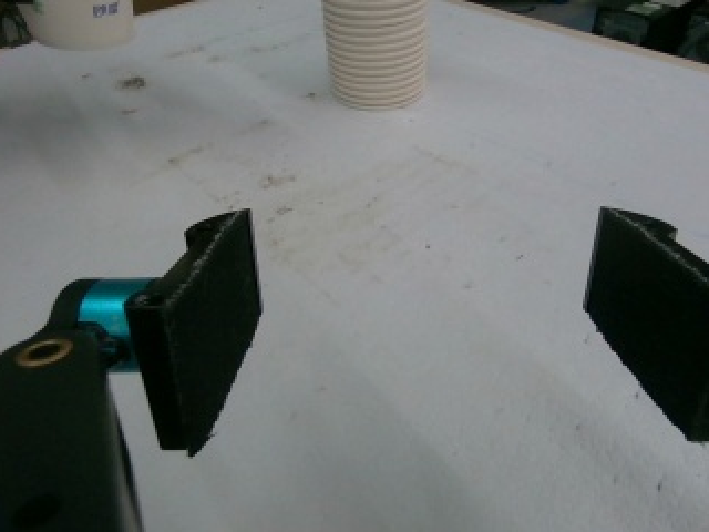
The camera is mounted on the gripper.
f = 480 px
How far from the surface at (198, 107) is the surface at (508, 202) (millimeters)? approx. 244 millimeters
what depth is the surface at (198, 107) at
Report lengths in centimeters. approx. 36.8 centimeters
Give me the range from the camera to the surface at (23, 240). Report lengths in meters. approx. 0.265 meters
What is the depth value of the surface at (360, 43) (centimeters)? approx. 31.7 centimeters
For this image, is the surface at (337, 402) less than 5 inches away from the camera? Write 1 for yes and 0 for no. 0
